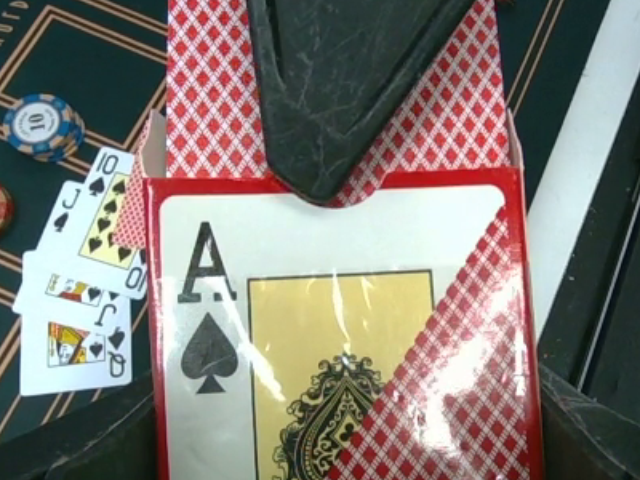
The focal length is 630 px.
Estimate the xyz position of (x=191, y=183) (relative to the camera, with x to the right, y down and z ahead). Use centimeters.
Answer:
(-2.1, -0.9, 10.9)

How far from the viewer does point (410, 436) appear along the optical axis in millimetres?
99

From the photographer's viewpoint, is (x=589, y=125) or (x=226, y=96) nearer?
(x=226, y=96)

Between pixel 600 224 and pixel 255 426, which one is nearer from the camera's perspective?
pixel 255 426

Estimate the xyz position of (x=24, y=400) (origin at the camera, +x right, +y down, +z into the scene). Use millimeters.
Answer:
(-168, 92, 370)

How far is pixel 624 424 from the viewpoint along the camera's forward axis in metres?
0.09

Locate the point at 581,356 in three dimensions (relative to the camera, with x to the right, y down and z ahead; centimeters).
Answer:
(16.2, 7.1, 37.1)

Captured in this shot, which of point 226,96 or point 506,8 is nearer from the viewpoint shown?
point 226,96

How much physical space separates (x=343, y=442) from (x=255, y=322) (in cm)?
2.4

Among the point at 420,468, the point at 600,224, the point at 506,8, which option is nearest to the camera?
the point at 420,468

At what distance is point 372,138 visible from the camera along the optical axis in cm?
10.6

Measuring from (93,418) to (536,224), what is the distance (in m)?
0.35

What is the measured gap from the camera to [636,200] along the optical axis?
15.76 inches

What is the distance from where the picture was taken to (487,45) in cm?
12.1

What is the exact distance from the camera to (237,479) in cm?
10.0

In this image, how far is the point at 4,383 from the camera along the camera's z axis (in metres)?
0.37

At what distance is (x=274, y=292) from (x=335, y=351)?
0.55 inches

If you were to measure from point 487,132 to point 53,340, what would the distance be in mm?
334

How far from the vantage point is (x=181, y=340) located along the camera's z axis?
0.10m

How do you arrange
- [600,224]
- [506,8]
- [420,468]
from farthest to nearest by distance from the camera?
[506,8], [600,224], [420,468]

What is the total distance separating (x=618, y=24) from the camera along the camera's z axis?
1.451 feet

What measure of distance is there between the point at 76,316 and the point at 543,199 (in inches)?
11.72

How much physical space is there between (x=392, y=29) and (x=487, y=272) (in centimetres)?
4.3
